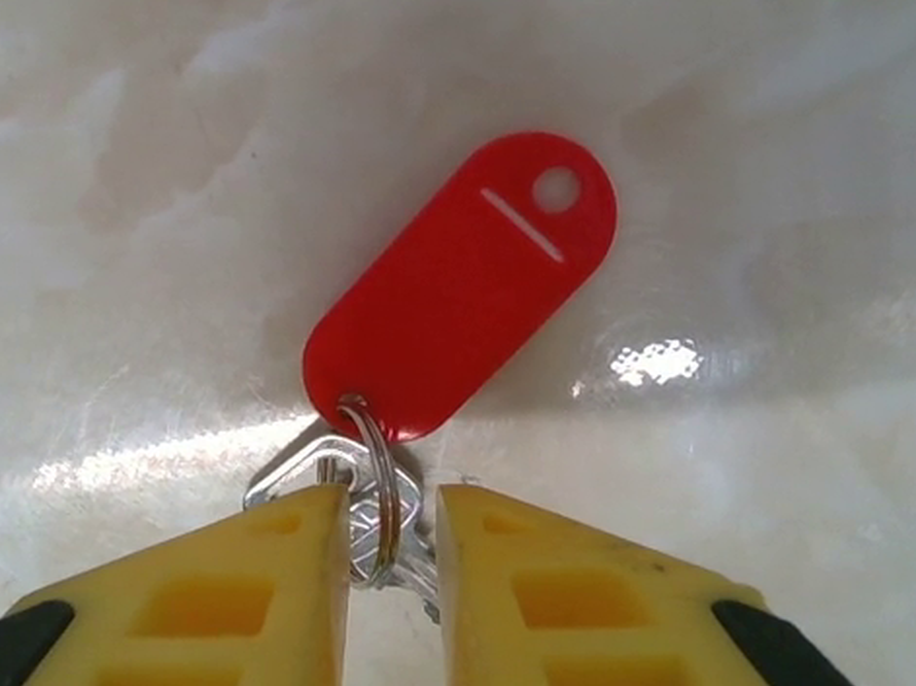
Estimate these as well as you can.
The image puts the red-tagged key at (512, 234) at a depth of 3.9 inches.
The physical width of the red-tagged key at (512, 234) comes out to 0.9 inches.
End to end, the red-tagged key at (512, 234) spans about 2.0 inches.
